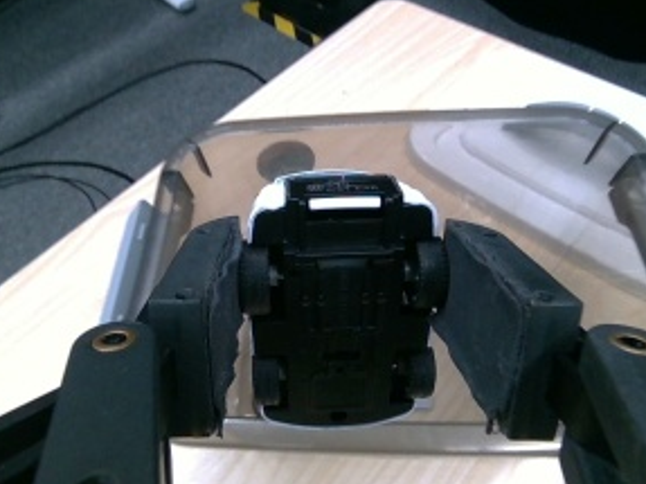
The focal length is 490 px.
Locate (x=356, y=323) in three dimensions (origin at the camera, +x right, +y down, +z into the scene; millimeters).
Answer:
(7, 17, 102)

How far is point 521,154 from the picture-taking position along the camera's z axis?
15.57 inches

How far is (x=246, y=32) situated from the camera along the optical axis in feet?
5.237

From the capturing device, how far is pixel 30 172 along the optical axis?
130.2 cm

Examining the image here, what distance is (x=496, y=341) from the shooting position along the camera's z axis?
78 mm

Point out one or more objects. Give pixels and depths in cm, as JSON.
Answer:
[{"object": "small toy car", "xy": [336, 302], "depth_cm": 10.0}]

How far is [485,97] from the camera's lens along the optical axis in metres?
0.443

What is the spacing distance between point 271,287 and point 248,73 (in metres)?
1.498

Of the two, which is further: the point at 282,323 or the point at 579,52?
the point at 579,52

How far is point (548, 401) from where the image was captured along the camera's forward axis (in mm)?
73

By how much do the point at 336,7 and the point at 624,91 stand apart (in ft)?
4.363

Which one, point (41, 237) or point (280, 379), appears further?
point (41, 237)

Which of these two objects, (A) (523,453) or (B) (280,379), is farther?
(A) (523,453)

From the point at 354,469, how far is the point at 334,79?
1.128 ft

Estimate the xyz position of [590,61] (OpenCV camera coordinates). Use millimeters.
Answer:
(683, -461, 1265)

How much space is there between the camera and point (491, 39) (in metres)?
0.489

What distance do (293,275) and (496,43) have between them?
1.543 ft

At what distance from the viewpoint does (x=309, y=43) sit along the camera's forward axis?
1.548 metres
